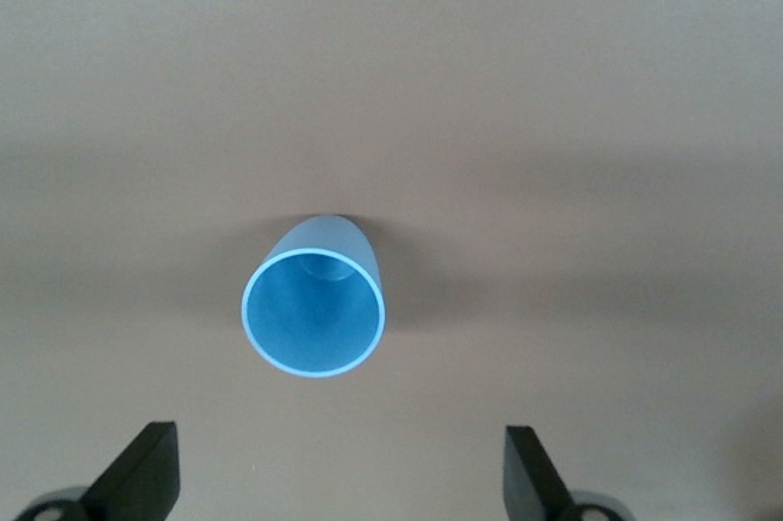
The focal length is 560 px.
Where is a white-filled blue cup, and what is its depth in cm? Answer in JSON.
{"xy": [314, 309], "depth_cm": 37.7}
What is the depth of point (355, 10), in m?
0.348
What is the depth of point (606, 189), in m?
0.381
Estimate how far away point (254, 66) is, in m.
0.361
